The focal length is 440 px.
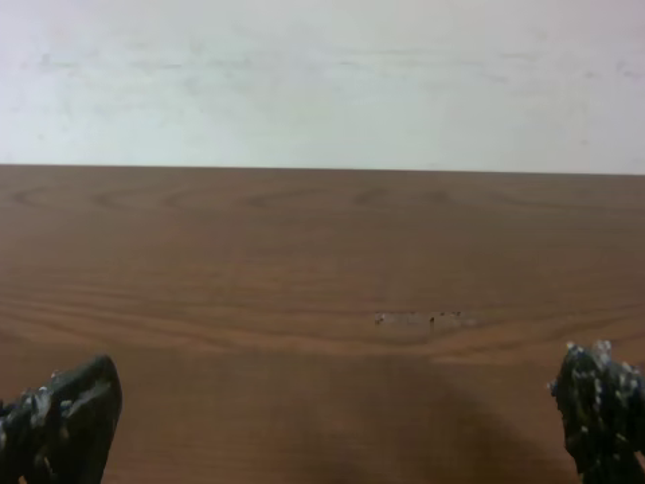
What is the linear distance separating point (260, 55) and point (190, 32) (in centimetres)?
9.0

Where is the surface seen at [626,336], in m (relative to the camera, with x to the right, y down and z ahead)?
(0.234, 0.073, 0.330)

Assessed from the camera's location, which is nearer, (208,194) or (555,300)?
(555,300)

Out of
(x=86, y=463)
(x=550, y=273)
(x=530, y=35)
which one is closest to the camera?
(x=86, y=463)

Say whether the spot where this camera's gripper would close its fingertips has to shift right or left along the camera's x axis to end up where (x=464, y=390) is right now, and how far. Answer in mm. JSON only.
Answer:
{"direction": "right", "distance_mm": 95}

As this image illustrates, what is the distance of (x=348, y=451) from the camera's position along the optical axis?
258 mm

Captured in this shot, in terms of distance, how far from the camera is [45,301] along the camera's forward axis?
38.1 centimetres

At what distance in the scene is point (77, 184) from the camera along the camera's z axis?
588 millimetres

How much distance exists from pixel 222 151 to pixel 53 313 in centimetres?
32.0

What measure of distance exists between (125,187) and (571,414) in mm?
588

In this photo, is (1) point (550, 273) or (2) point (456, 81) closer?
(1) point (550, 273)

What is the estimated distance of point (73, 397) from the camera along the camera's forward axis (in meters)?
0.078

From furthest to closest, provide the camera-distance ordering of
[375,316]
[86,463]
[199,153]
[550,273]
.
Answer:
[199,153] → [550,273] → [375,316] → [86,463]

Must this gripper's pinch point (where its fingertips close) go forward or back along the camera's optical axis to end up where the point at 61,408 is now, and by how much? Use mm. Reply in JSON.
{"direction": "back", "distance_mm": 20}

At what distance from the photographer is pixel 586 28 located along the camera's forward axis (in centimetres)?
50.1

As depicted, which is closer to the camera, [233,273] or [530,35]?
[233,273]

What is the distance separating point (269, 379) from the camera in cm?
30.5

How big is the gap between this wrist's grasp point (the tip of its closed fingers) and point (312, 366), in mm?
225

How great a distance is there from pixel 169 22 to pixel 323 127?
0.228 metres

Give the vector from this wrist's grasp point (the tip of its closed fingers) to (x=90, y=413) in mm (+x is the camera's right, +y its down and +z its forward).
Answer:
(-45, -2, -11)

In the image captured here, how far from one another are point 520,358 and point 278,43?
1.456 ft

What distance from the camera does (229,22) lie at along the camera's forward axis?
1.736ft

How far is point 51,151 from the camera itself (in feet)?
2.087

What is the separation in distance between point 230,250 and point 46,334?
0.565 feet

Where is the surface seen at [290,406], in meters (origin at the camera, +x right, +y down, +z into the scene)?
(-0.021, 0.107, 0.285)

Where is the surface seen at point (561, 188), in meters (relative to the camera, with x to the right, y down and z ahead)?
(0.302, -0.067, 0.545)

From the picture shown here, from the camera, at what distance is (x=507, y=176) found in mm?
581
